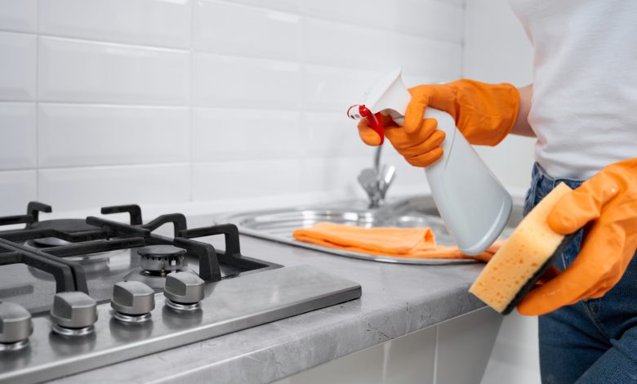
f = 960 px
**Question:** Distance of the yellow sponge at (521,257) relative to the burner cap at (64,225)? (in meters)
**Answer:** About 0.61 m

**Question:** Distance of the folded orange rag at (385,241) relative to the orange rubber glove at (466,112)? (in meters)
**Answer:** About 0.22 m

**Question:** Distance of the surface at (256,6) relative to the white spray bottle at (450,173)? (in meters)
**Answer:** About 0.62 m

**Question:** Distance of the surface at (443,259) relative to the surface at (589,167)? (in meters)
**Answer:** About 0.22 m

**Question:** For this image, determine the depth of the orange rubber glove at (466,112). (in meters)
**Answer:** About 1.35 m

**Question:** How far away from the viewer does the white spray bottle at (450,173) sit? (in meters)
**Answer:** About 1.20 m

**Question:** What distance is the yellow sponge at (521,257) from the camera at? (in meters)
**Answer:** About 0.96 m

